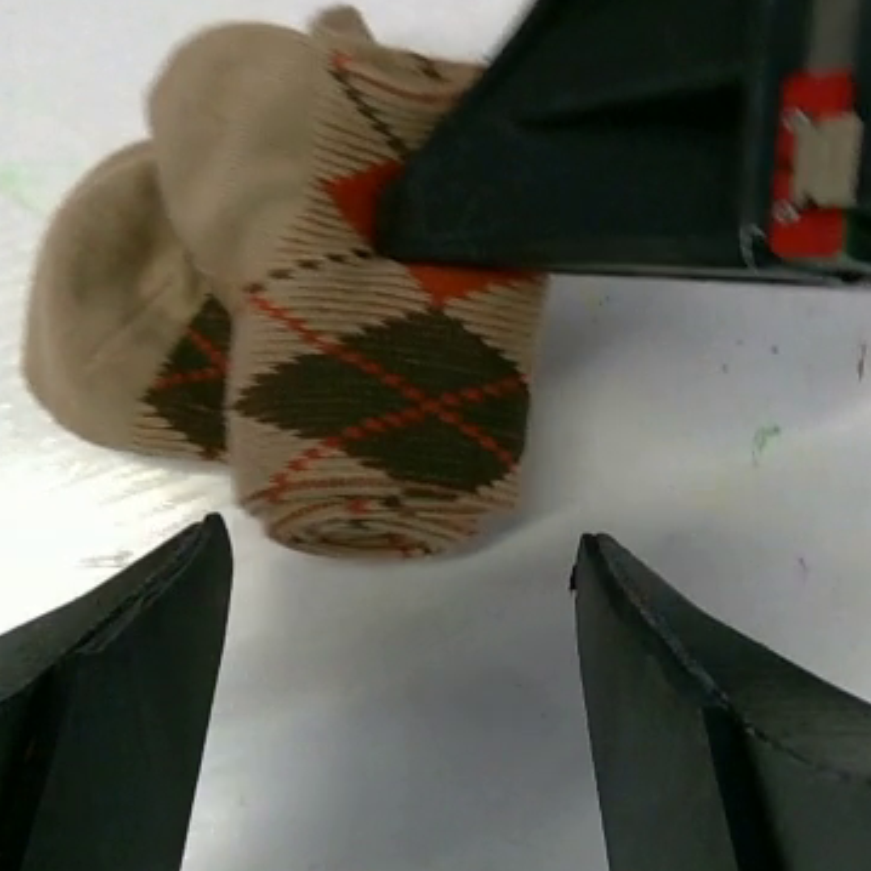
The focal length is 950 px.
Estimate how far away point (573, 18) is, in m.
0.14
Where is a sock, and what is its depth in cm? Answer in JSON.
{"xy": [219, 316], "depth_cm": 19.5}
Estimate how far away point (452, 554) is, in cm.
20.5
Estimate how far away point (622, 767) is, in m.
0.11
